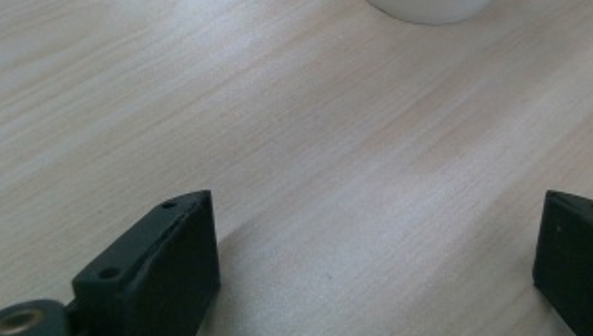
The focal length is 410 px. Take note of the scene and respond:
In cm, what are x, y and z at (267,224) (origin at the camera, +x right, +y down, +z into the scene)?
(-0.8, 1.6, 11.9)

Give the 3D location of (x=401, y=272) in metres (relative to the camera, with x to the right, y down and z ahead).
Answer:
(0.029, 0.028, 0.108)

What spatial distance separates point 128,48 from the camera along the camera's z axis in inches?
6.06

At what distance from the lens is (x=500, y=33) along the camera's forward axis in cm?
14.8

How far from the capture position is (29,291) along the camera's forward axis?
0.370 ft

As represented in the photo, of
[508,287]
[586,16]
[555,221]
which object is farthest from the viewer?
[586,16]

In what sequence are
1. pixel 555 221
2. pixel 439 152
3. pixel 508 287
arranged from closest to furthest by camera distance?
pixel 555 221, pixel 508 287, pixel 439 152

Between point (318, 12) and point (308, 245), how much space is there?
0.09m

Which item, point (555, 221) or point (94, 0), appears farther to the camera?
point (94, 0)

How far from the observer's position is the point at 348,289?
0.11 meters

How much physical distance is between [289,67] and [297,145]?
0.104ft

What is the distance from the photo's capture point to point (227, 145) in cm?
13.2

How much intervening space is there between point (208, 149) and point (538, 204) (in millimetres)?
102

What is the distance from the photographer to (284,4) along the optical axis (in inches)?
6.34

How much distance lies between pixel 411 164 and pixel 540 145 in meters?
0.04

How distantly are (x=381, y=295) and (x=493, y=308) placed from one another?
0.03 metres

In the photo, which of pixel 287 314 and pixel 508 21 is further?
pixel 508 21

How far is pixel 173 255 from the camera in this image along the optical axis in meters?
0.07

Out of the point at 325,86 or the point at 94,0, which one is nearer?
the point at 325,86

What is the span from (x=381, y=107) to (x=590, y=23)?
3.59 inches

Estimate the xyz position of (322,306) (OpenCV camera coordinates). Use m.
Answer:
(0.007, 0.036, 0.106)

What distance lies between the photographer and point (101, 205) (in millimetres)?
124

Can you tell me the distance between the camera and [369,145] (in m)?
0.13
